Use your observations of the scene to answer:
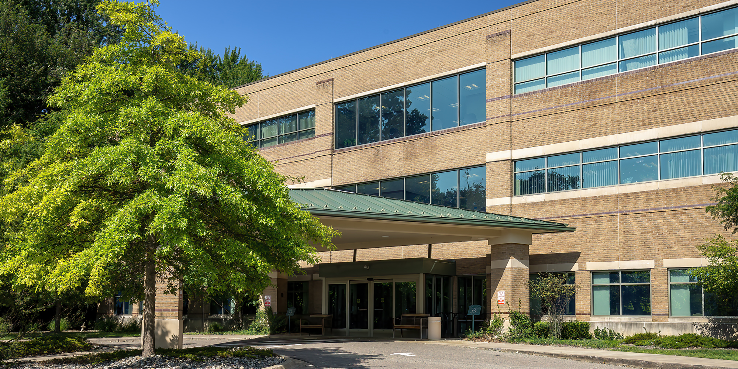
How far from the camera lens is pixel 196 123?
13141mm

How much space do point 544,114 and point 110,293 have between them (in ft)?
59.9

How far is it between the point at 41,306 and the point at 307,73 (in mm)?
19898

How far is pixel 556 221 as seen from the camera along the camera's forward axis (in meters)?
25.6

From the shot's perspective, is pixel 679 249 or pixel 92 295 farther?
pixel 679 249

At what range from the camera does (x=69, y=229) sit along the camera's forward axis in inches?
523

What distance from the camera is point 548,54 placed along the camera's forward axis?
87.9 feet

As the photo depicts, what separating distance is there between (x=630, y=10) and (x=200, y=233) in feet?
64.0

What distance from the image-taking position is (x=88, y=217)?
13492 millimetres

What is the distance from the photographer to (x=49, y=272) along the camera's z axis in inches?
498

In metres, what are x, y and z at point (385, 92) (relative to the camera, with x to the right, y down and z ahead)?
(0.82, -4.47, 31.77)

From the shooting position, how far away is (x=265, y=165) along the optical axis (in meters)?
14.4

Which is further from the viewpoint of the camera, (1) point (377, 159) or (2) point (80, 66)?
(1) point (377, 159)

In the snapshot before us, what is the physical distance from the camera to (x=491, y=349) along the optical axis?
19781 mm

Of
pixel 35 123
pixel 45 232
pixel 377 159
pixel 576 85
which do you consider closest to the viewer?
pixel 45 232

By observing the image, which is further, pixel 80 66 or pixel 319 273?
pixel 319 273

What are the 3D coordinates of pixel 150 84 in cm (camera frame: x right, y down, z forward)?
(-464, -213, 1385)

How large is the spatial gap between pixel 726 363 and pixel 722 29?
12.8 meters

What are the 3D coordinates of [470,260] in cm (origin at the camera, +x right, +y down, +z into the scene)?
(429, 321, 2761)

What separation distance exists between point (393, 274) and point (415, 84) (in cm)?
930

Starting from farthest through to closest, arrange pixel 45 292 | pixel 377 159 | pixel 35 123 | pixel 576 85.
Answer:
pixel 35 123
pixel 377 159
pixel 576 85
pixel 45 292

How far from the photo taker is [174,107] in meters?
14.7

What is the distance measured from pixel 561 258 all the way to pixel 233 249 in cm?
1607
